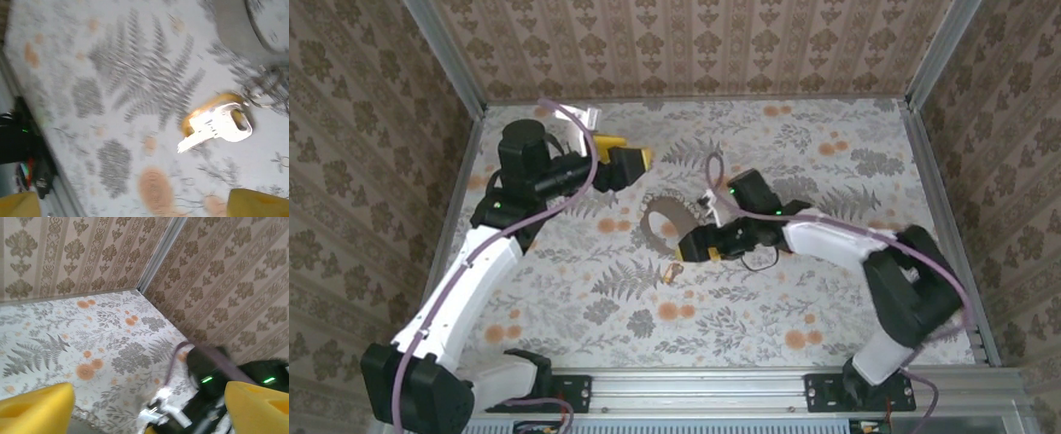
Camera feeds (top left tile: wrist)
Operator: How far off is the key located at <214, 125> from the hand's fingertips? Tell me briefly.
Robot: Measured at the fingertips, my distance to the key located at <214, 125> is 9.6 cm.
